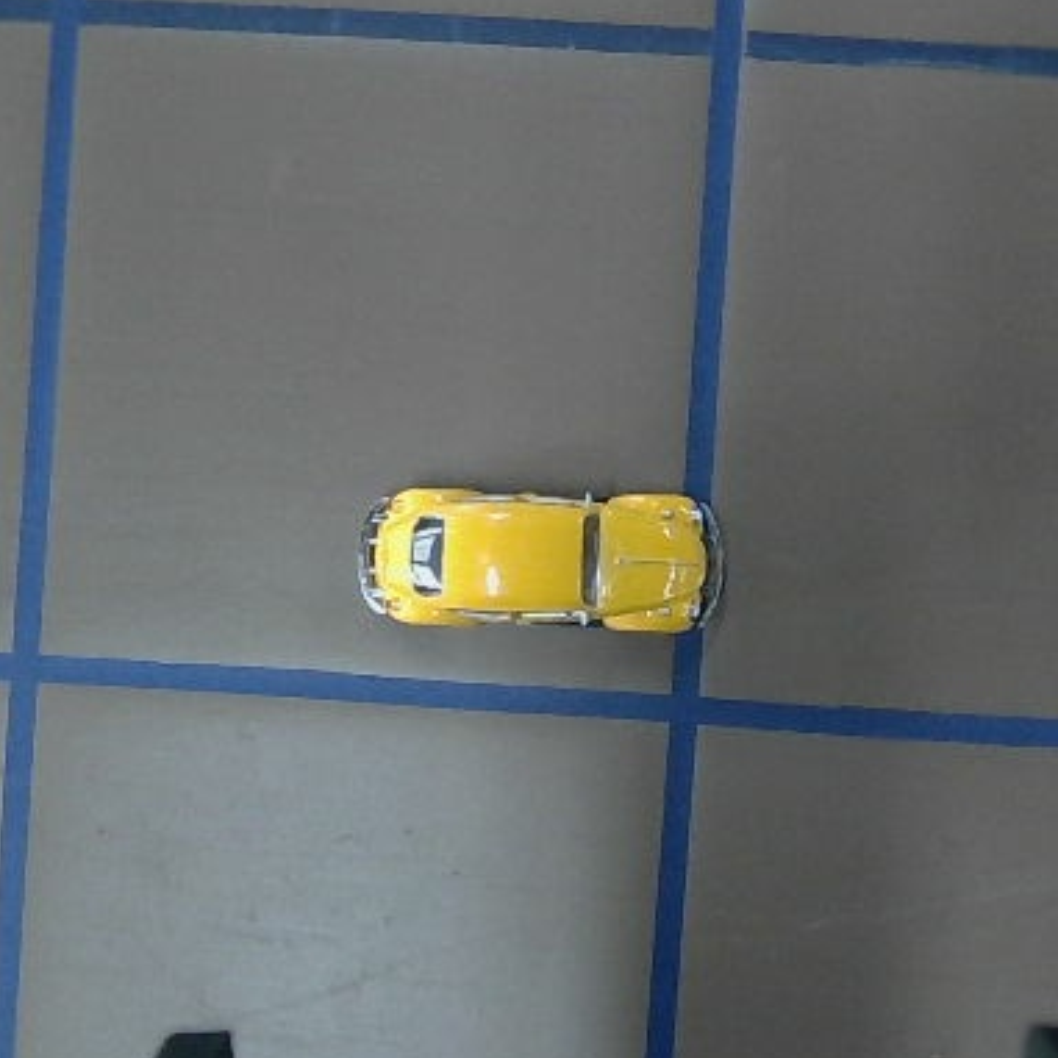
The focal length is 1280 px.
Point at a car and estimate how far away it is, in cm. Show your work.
Location: (448, 556)
Edge pixels: (359, 555), (720, 565)
Size in the image = sqrt((720 - 359)**2 + (565 - 555)**2) = 361 px
True size ~ 12.8 cm
Depth = focal length * true size / size in the image = 1280 * 12.8 / 361 = 45.4 cm
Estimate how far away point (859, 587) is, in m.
0.463
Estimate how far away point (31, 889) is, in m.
0.474
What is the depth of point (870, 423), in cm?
46.3
